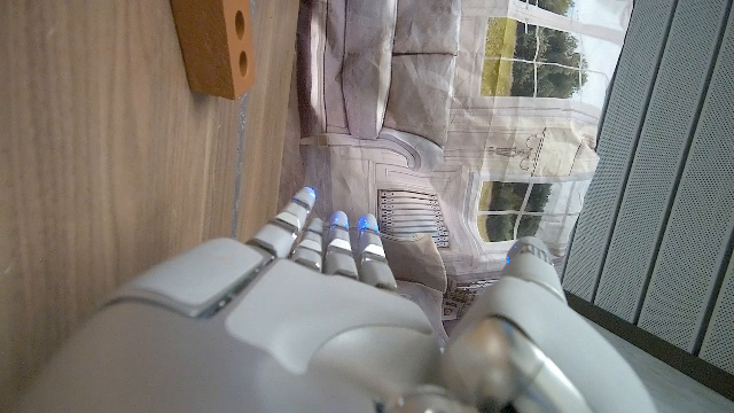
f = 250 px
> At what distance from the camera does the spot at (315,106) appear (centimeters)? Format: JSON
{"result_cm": 57}
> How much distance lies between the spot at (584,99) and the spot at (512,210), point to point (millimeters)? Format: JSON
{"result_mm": 290}
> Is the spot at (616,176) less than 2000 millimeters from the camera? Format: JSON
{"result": true}
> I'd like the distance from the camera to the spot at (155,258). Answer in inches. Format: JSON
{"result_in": 8}
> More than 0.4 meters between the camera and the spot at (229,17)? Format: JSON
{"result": false}
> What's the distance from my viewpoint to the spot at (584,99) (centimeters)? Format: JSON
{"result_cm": 61}
